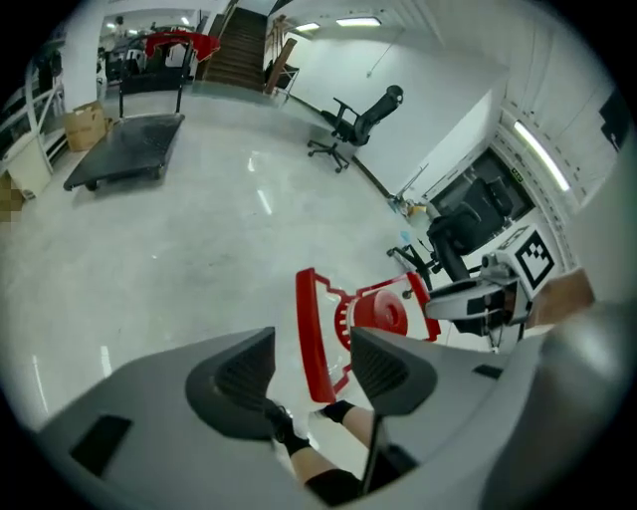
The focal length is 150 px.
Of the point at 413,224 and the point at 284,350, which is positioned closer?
the point at 284,350

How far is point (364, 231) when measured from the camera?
4.080 feet

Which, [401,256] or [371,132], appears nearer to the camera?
[401,256]

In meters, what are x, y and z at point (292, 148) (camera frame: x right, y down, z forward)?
(-0.273, -1.233, 1.505)

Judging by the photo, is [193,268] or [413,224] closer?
[193,268]

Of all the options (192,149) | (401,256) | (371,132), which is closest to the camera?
(192,149)

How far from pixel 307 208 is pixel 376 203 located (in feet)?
3.892

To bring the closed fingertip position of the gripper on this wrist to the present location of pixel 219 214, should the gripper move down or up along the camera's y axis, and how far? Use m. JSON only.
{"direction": "up", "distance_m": 0.262}

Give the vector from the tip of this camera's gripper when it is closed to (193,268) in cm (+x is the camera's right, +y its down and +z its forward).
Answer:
(-48.9, -0.3, 38.5)

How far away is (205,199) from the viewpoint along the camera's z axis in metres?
0.670

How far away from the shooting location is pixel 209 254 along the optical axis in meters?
0.554

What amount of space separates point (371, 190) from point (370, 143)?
3.019ft

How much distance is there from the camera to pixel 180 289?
0.435m

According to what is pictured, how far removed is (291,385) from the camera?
0.444 meters

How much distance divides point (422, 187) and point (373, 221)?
79.41 inches

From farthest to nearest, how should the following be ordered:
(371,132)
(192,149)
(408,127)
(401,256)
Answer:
(371,132)
(408,127)
(401,256)
(192,149)

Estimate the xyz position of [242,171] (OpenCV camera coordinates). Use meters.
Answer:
(-0.519, -0.594, 0.918)

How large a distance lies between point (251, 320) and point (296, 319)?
0.589 ft

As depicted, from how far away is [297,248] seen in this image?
0.793m

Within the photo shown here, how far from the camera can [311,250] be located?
0.832 metres

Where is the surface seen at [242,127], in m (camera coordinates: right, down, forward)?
(-0.832, -1.462, 1.289)

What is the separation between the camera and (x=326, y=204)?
1.172 meters

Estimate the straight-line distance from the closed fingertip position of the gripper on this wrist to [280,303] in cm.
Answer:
53.2

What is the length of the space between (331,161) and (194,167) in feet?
5.440

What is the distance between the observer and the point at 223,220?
26.16 inches

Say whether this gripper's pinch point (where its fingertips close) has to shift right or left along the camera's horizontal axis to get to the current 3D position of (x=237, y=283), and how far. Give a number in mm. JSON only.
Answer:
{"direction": "left", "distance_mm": 322}

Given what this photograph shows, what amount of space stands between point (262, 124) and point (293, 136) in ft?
1.478
